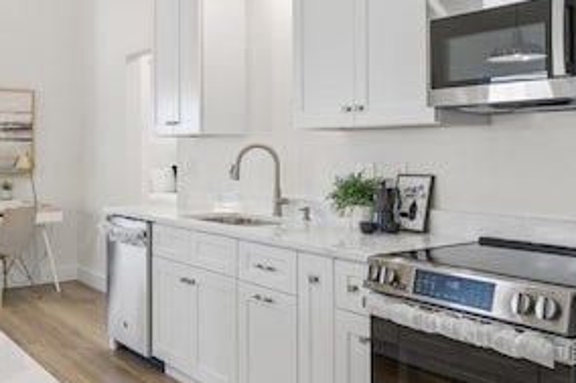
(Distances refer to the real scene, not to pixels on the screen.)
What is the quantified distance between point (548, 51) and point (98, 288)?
17.4ft

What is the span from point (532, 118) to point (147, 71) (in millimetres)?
4155

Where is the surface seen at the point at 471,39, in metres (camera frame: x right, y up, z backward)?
(0.68, 0.56, -2.48)

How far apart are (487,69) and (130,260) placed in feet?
8.87

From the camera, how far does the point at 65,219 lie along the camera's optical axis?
23.3 feet

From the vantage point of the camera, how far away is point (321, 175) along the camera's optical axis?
3868 millimetres

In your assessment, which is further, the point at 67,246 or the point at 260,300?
the point at 67,246

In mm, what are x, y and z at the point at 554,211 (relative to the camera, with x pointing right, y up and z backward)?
(1036, -76, -2665)

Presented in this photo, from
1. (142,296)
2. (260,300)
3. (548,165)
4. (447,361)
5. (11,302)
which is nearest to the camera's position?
(447,361)

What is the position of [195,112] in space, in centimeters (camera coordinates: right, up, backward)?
(-58, 50, -431)

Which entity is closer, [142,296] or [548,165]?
[548,165]

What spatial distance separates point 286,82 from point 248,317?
1488 millimetres

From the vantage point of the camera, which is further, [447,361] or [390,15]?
[390,15]

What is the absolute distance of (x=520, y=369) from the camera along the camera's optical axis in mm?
1978

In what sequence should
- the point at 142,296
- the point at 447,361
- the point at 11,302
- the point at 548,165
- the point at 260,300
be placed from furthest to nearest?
the point at 11,302, the point at 142,296, the point at 260,300, the point at 548,165, the point at 447,361

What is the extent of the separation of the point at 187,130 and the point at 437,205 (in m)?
1.89

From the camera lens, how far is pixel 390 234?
10.6 ft

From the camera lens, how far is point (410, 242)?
3.00 m

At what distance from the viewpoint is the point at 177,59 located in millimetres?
4539

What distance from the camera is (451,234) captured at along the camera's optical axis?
307cm

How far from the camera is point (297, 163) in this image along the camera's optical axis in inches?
160

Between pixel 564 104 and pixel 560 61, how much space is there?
0.31 meters

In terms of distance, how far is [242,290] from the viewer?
3.36 meters
